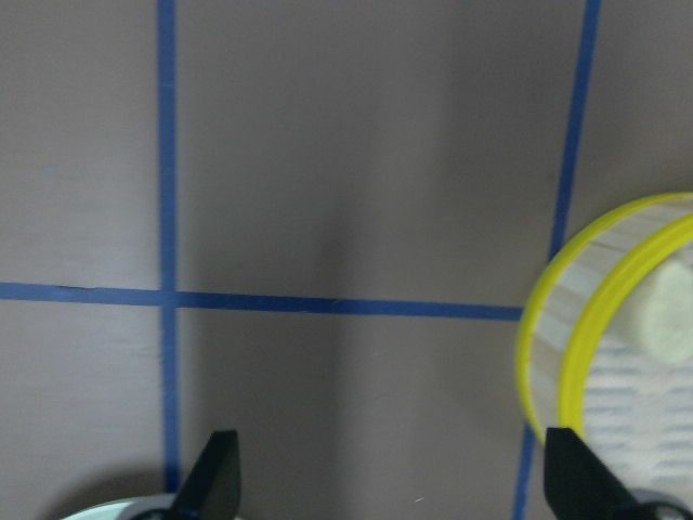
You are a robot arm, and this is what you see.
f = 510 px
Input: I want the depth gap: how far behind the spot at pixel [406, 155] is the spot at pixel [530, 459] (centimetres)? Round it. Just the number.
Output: 7
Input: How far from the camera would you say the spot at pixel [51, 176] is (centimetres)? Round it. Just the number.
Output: 28
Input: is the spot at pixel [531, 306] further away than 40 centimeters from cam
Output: no
